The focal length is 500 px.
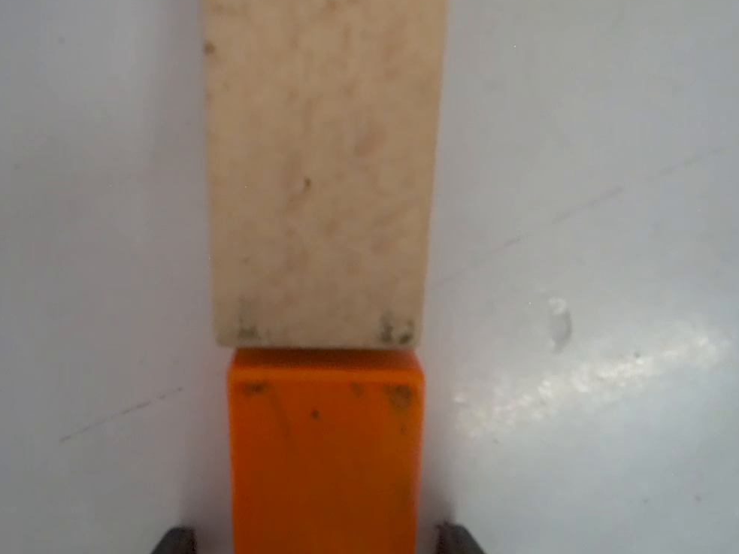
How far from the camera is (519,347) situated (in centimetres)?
8.7

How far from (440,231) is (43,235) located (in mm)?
62

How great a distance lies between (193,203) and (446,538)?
0.229 ft

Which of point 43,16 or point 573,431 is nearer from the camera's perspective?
point 43,16

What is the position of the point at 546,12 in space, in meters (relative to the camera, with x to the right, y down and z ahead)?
(0.024, -0.034, 0.073)

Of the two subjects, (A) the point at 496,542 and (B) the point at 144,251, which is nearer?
(B) the point at 144,251

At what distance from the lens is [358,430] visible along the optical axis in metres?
0.073

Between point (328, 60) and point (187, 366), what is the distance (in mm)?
52

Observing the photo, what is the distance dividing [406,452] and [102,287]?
5.3 cm

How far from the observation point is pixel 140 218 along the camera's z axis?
0.248 feet

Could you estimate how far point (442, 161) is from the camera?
0.078 meters

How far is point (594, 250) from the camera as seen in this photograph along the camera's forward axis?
84mm

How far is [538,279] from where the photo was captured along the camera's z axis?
0.084 metres

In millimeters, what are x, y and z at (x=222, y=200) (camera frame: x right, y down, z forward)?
(-19, -9, 62)

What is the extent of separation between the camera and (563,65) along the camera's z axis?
0.075 m

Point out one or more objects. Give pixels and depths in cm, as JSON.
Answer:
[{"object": "beige block", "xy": [320, 92], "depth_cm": 6.0}, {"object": "orange block", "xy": [323, 520], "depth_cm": 7.6}]

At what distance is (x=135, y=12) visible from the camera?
0.067 m

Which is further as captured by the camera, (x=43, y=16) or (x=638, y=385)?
(x=638, y=385)
